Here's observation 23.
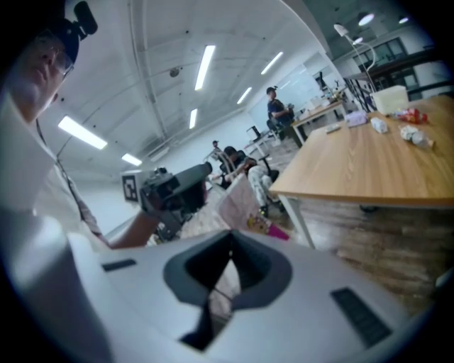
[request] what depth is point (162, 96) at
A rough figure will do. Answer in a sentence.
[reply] It's roughly 242 cm from the lens.
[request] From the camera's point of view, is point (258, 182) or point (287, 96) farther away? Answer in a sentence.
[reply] I'd go with point (287, 96).
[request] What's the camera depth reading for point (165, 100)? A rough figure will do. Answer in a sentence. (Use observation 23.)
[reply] It's 263 cm away.
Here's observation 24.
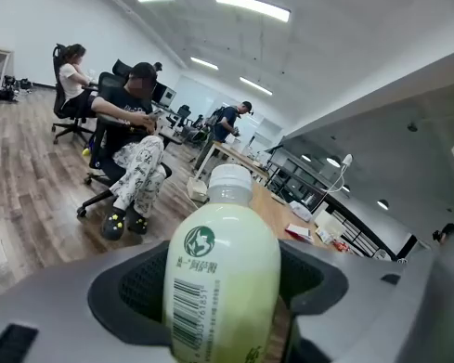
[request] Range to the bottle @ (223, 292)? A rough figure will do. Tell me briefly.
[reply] About 5 cm.
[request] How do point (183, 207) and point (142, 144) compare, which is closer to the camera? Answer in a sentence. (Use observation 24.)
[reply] It looks like point (142, 144) is nearer.
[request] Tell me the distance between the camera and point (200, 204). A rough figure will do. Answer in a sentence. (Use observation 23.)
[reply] Its depth is about 23 cm.
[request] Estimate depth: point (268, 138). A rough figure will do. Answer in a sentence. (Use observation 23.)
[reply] It's 478 cm away.
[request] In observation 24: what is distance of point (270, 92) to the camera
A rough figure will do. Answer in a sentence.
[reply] It's roughly 398 cm from the lens.
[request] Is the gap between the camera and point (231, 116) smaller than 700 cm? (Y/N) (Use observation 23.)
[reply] Y.
